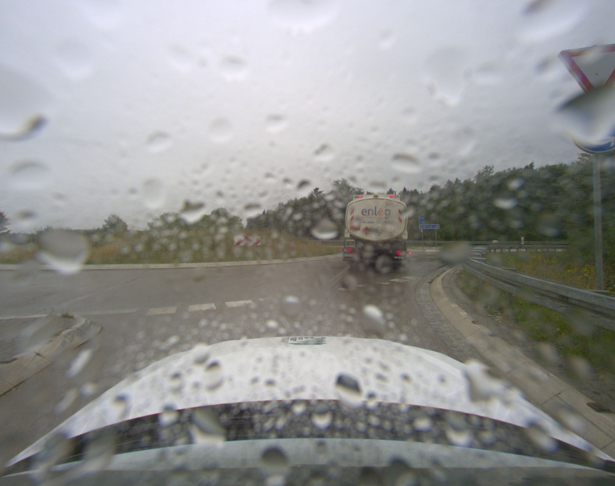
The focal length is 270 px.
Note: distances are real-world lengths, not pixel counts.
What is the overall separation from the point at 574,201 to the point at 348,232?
12.5 metres

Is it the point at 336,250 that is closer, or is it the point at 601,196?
the point at 336,250

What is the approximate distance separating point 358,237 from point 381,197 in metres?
1.78

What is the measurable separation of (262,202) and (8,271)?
36.9 feet

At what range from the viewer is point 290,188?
1561cm

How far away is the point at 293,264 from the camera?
15.8m

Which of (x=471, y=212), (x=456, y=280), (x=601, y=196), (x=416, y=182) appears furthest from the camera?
(x=471, y=212)

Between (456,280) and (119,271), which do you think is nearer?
(456,280)

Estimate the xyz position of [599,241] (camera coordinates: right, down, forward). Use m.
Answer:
(10.96, -0.07, 10.68)

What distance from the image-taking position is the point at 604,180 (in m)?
13.2

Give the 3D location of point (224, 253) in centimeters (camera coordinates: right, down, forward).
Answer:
(-460, 56, 1510)

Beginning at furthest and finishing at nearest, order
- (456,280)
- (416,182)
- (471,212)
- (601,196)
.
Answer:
(471,212) → (601,196) → (416,182) → (456,280)

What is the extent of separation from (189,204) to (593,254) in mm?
16818

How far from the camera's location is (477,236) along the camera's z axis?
138 ft

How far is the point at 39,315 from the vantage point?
4495mm

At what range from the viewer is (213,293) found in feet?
48.1

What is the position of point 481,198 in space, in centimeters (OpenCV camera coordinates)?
(2608, -669, 4201)

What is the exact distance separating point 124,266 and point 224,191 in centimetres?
603

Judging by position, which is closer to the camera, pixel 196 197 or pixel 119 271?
pixel 119 271

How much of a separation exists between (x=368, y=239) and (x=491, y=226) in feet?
134

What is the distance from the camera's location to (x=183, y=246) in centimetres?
1541

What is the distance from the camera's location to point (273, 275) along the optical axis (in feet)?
51.2

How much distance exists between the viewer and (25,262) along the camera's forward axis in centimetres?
1328
